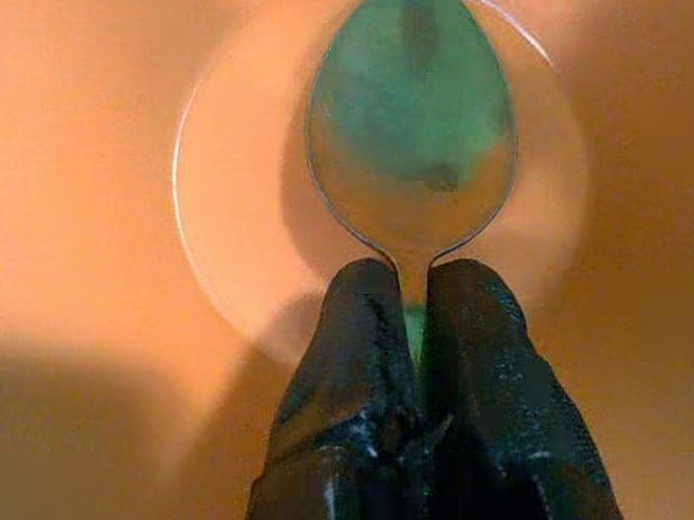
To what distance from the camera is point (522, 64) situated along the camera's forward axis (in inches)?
4.79

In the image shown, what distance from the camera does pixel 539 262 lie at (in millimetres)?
121

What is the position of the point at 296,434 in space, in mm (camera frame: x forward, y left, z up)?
(63, 5, -19)

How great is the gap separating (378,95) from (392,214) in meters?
0.024

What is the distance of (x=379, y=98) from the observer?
112 mm

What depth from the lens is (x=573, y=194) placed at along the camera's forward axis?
0.403 feet

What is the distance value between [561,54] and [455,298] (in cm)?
7.3

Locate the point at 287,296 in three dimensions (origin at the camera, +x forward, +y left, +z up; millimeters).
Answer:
(123, 13, -8)

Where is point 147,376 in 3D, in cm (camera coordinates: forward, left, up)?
(10.8, 3.7, -2.2)

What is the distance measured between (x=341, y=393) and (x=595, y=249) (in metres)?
0.081

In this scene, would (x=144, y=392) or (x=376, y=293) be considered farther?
(x=144, y=392)

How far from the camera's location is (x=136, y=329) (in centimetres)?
10.9

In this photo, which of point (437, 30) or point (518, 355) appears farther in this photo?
point (437, 30)

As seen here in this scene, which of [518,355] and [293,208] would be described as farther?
[293,208]

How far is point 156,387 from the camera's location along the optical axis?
0.353ft

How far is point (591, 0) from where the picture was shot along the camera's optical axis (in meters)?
0.119

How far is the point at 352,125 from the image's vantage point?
111 millimetres

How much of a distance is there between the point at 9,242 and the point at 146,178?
2.7 centimetres

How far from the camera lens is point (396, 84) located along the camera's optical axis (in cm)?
11.6

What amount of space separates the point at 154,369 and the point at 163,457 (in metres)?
0.016

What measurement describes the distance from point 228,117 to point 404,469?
8.6 centimetres
